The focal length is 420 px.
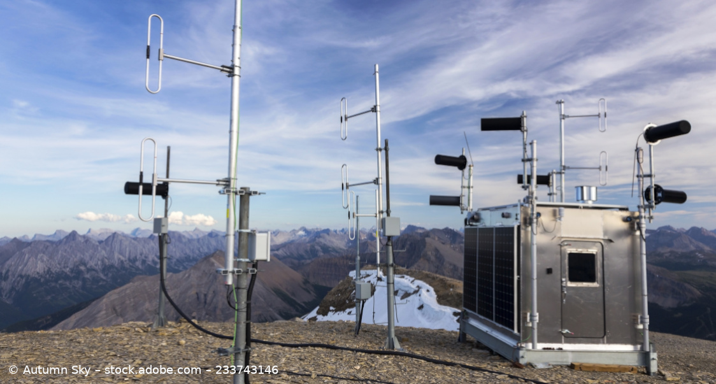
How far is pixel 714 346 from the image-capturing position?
20750mm

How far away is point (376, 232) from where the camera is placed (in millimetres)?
12938

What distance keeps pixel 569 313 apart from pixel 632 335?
176 centimetres

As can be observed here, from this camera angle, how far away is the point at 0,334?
13039 mm

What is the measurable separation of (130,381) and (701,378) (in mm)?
13400

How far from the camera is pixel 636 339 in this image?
1079cm

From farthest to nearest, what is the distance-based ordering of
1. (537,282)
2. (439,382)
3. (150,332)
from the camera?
(150,332), (537,282), (439,382)

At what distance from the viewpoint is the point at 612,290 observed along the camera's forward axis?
10805mm

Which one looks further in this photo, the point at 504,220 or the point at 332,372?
the point at 504,220

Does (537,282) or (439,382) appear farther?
(537,282)

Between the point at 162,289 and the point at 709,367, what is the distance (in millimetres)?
16909

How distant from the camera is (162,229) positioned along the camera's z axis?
40.3 feet

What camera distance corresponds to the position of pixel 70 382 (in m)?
8.30

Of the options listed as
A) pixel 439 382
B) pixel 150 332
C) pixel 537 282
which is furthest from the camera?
pixel 150 332

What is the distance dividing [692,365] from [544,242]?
708 cm

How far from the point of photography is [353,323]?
16.1m

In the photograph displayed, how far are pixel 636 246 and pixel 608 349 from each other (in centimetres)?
276

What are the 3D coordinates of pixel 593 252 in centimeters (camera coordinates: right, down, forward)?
(602, 155, 1081)

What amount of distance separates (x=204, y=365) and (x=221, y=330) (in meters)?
3.96

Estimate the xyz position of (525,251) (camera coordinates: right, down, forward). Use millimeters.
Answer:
(4279, 1510, 10781)

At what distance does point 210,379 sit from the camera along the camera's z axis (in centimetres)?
865

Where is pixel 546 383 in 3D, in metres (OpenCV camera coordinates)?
(4.09, 4.17, 9.20)

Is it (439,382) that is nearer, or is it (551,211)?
(439,382)
